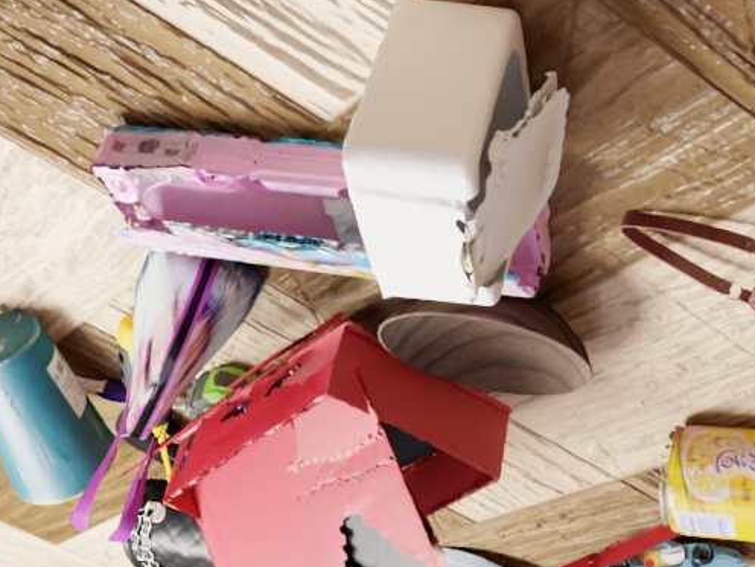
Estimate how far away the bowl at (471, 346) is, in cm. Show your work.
Edges: (382, 345), (583, 345)
Actual size ≈ 11.1 cm
Size in the image = 583 - 382 = 201 px
Focal length ≈ 1400 px
Depth = focal length × actual size / size in the image = 1400 × 11.1 / 201 = 77.3 cm
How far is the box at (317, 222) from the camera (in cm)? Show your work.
Edges: (96, 179), (550, 234)
Actual size ≈ 23.0 cm
Size in the image = √((550 - 96)² + (234 - 179)²) = 457 px
Depth = focal length × actual size / size in the image = 1400 × 23.0 / 457 = 70.5 cm
